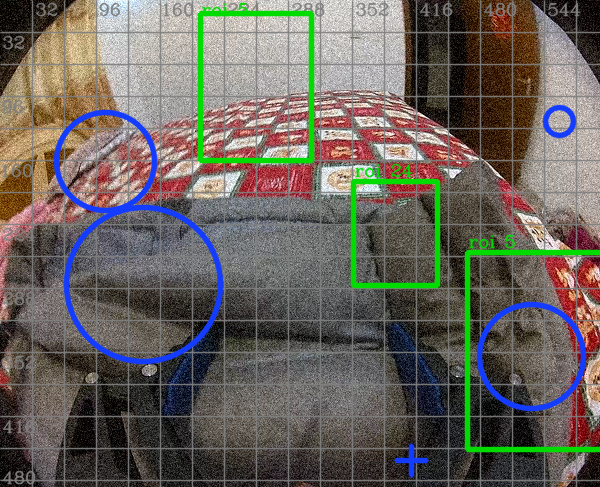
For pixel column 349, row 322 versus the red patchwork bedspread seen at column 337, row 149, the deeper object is the red patchwork bedspread seen at column 337, row 149.
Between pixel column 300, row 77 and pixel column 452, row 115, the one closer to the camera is pixel column 300, row 77.
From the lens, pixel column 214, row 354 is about 0.097 metres away.
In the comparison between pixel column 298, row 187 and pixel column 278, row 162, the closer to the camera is pixel column 298, row 187.
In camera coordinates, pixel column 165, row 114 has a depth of 1.610 metres.
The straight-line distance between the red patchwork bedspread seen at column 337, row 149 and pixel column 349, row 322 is 0.330 metres.
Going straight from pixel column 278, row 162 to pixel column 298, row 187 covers 0.086 metres.
